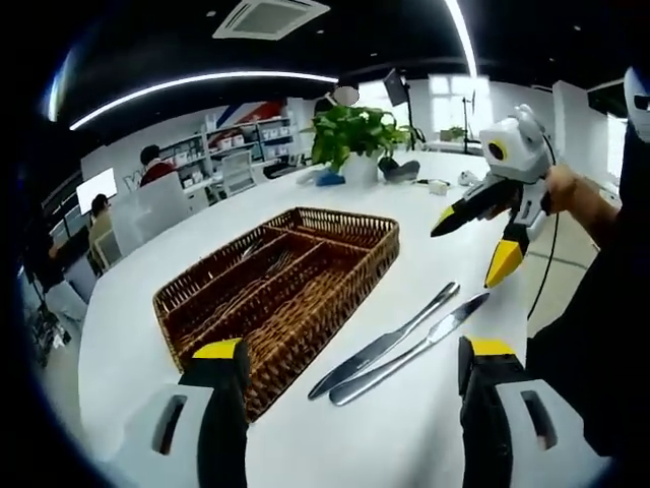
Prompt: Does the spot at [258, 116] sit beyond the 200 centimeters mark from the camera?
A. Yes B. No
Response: A. Yes

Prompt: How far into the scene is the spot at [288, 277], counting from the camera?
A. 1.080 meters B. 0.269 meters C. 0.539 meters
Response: B. 0.269 meters

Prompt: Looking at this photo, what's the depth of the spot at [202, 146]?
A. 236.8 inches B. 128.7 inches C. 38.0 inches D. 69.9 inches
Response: B. 128.7 inches

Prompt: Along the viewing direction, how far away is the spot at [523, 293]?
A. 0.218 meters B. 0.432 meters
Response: A. 0.218 meters

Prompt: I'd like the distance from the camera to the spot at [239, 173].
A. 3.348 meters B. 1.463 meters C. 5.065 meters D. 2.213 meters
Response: D. 2.213 meters

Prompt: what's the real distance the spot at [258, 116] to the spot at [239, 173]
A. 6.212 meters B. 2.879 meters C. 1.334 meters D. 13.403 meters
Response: B. 2.879 meters

